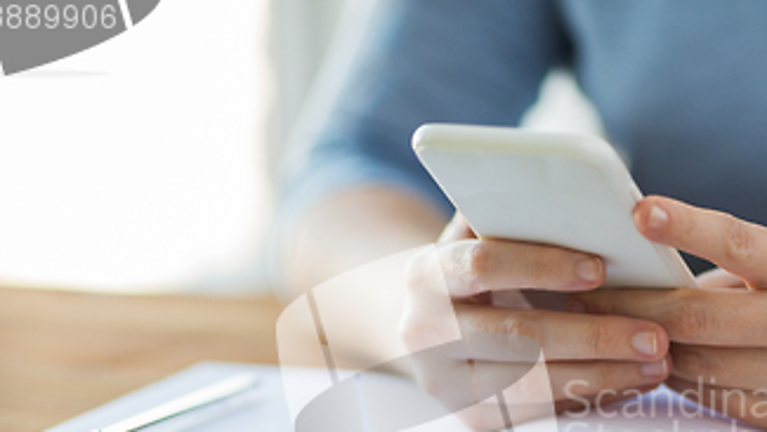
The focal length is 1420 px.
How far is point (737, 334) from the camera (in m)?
0.49
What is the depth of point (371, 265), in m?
0.62
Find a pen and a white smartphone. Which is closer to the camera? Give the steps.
Pen: at (140, 423), depth: about 50.7 cm
White smartphone: at (548, 197), depth: about 45.5 cm
Comparison: 45.5 < 50.7
Closer to the camera: white smartphone
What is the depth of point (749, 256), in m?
0.47
